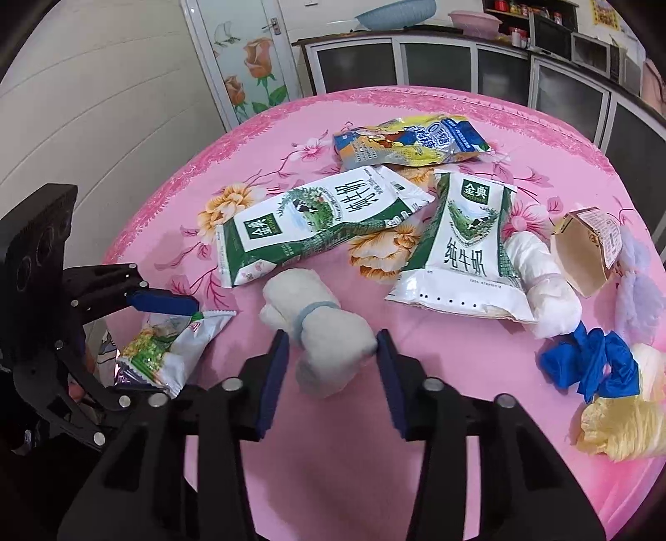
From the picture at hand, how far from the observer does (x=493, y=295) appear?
11.9 cm

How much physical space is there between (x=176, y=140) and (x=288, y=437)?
65.15 inches

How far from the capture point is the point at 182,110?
3.909 feet

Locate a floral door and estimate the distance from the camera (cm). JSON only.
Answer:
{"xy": [249, 63], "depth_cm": 137.7}

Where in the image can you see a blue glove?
(591, 362)

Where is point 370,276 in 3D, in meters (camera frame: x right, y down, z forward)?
(0.027, 0.004, 0.180)

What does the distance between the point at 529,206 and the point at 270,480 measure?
31.6 cm

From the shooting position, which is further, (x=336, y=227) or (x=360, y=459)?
(x=336, y=227)

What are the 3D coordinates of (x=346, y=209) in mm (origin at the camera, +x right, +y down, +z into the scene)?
(11, -52, 211)

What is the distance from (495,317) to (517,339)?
40 millimetres

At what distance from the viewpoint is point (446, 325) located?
0.146m

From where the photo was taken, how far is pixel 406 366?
90 mm

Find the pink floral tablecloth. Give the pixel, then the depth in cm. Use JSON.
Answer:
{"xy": [416, 458], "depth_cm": 10.0}

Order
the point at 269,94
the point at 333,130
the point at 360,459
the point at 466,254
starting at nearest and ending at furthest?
the point at 360,459 < the point at 466,254 < the point at 333,130 < the point at 269,94

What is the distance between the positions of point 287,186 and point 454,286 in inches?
8.66

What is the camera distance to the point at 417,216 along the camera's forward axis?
0.216 m

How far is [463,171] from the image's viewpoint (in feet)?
0.817

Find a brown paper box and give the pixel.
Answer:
(583, 254)

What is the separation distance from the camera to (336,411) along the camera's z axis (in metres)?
0.125

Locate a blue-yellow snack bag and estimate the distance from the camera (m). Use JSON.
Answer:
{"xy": [412, 139], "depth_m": 0.268}

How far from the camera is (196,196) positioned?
0.309m

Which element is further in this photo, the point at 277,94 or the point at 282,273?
the point at 277,94

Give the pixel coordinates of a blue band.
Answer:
(304, 316)
